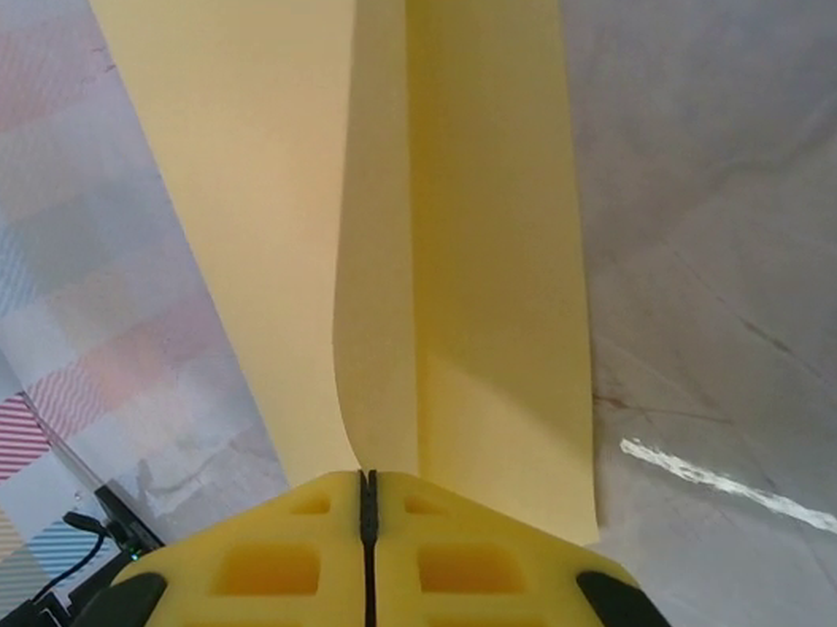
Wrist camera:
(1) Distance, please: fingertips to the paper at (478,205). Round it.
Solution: Roughly 0.05 m.
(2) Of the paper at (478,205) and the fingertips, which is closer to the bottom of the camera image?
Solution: The fingertips.
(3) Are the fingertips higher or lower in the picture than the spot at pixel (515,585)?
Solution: Higher.
